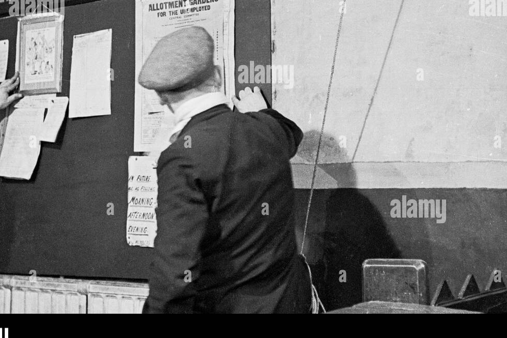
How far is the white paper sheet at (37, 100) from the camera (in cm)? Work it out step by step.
Endpoints: (13, 106), (56, 96)
True size ≈ 20.5 cm
Apparent size = √((56 − 13)² + (106 − 96)²) = 44 px
Focal length ≈ 680 px
Distance = focal length × true size / apparent size = 680 × 20.5 / 44 = 316.8 cm
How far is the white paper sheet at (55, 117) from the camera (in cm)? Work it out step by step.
Endpoints: (61, 96), (46, 142)
True size ≈ 21.7 cm
Apparent size = √((61 − 46)² + (142 − 96)²) = 48 px
Distance = focal length × true size / apparent size = 680 × 21.7 / 48 = 307.4 cm
